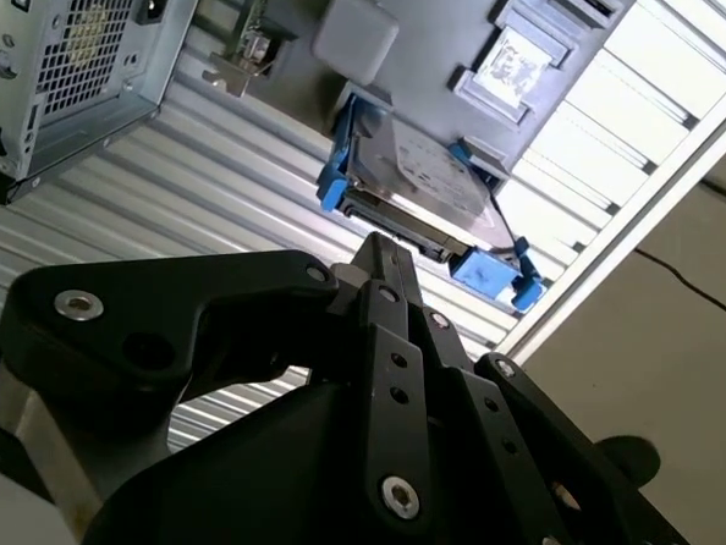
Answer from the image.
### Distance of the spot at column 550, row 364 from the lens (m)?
Estimated at 1.538 m.

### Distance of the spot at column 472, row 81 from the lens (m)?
Estimated at 0.318 m.

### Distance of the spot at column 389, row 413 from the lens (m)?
Estimated at 0.076 m.

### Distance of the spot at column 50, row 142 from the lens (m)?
Estimated at 0.227 m.

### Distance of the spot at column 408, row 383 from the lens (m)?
Estimated at 0.086 m.

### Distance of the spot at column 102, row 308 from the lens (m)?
Estimated at 0.072 m.

